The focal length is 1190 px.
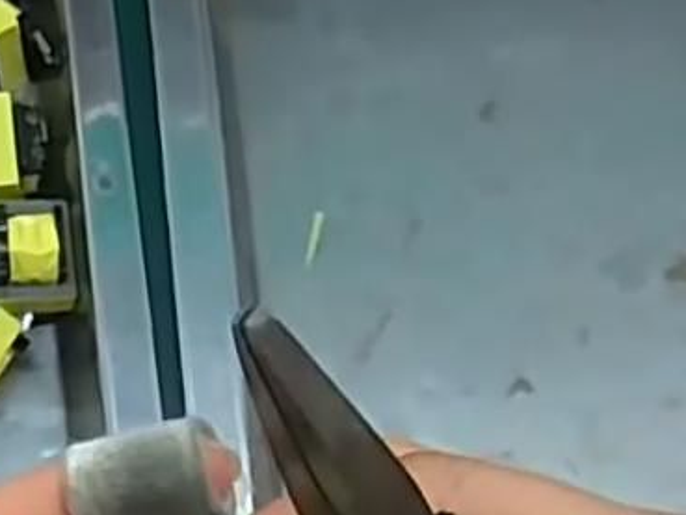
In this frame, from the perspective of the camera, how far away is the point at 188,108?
0.279m

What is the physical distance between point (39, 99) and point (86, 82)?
2.3 cm

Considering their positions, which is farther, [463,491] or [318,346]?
[318,346]

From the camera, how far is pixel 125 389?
0.245 m

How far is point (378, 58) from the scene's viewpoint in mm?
312

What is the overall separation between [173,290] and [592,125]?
118 mm

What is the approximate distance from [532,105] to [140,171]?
0.341ft

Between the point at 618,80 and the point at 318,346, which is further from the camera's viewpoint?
the point at 618,80

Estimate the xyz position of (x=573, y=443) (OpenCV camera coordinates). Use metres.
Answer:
(0.051, 0.041, 0.275)

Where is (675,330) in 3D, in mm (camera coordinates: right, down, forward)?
(77, 17, 291)

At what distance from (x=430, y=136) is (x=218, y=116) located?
56 millimetres

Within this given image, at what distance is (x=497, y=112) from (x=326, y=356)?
8.0 centimetres

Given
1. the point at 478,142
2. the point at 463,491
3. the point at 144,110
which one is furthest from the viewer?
the point at 478,142

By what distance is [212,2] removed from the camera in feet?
0.979

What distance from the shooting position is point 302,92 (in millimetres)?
304

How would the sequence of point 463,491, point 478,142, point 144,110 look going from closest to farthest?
point 463,491, point 144,110, point 478,142

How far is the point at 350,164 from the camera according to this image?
298 millimetres

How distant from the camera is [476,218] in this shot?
29.6cm

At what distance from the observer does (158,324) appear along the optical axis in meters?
0.256

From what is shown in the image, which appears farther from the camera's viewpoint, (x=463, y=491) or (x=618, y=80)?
(x=618, y=80)

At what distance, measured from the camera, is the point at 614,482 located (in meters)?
0.272

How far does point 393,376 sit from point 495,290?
33 millimetres

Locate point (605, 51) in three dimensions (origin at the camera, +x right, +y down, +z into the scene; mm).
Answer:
(67, -53, 320)
